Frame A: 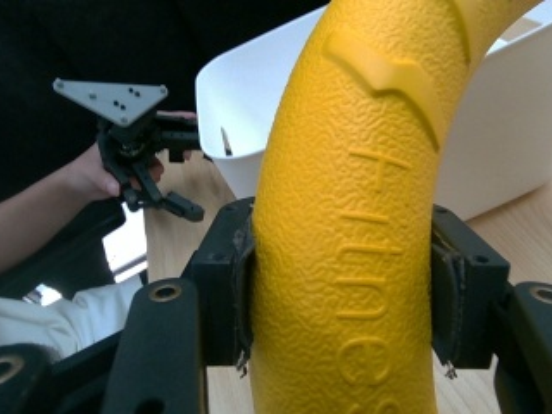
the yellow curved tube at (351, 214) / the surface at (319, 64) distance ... 3.1 cm.
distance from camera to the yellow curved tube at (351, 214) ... 7.1 cm.
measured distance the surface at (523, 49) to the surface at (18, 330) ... 54.0 cm.
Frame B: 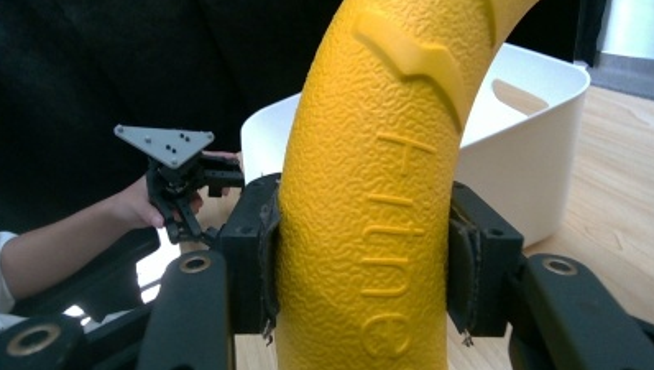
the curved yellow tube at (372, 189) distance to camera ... 7.3 cm.
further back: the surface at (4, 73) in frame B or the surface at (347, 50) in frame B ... The surface at (4, 73) in frame B.
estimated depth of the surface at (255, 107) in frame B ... 139.0 cm.
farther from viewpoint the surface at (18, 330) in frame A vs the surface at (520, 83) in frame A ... The surface at (18, 330) in frame A.
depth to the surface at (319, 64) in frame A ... 7.6 cm.
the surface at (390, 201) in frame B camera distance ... 7.3 cm.
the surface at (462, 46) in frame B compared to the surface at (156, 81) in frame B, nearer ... The surface at (462, 46) in frame B.
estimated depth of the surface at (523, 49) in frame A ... 19.6 cm.
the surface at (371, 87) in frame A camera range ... 7.1 cm.
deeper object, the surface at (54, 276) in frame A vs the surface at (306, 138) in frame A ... The surface at (54, 276) in frame A.
